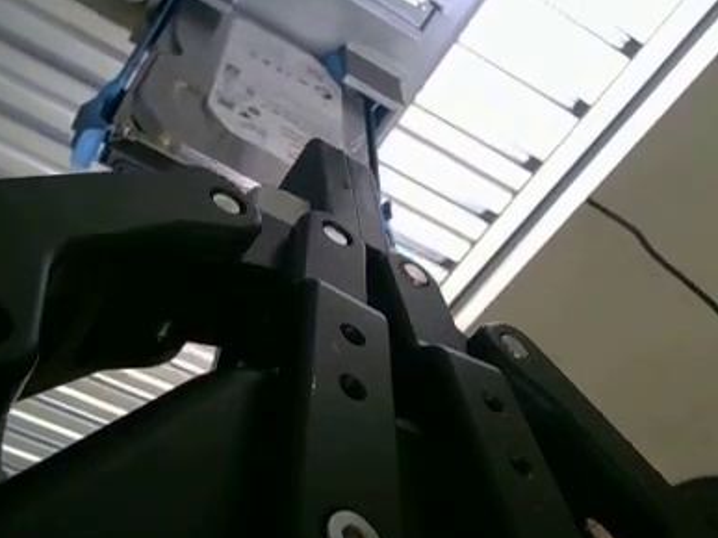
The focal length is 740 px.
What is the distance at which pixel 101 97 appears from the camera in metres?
0.228

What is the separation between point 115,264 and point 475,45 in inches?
12.37

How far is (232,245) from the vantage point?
0.348ft

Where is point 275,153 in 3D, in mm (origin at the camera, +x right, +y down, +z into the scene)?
(-30, -42, 263)

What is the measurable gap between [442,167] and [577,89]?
0.269 feet

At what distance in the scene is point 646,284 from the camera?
1533 millimetres

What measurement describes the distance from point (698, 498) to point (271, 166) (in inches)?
77.87

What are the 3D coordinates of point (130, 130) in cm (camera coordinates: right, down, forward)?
(-7.3, -4.4, 22.6)

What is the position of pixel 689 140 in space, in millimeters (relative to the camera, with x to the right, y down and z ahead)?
(590, -233, 1338)

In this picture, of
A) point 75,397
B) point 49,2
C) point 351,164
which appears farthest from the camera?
point 75,397

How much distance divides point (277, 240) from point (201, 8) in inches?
9.10

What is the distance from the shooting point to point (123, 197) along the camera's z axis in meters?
0.097

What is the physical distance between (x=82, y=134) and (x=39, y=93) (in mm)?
191

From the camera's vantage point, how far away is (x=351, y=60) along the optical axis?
13.67 inches

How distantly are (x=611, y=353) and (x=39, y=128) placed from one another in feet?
4.809

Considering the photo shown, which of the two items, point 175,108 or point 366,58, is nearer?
point 175,108

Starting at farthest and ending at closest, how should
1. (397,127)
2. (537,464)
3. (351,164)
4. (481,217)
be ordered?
(481,217)
(397,127)
(351,164)
(537,464)

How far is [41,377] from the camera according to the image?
88 mm

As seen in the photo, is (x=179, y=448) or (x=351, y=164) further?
(x=351, y=164)

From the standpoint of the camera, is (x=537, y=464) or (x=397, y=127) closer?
(x=537, y=464)

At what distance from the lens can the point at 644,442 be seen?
1807mm

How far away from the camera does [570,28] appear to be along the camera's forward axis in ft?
1.208

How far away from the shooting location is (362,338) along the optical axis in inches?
3.71
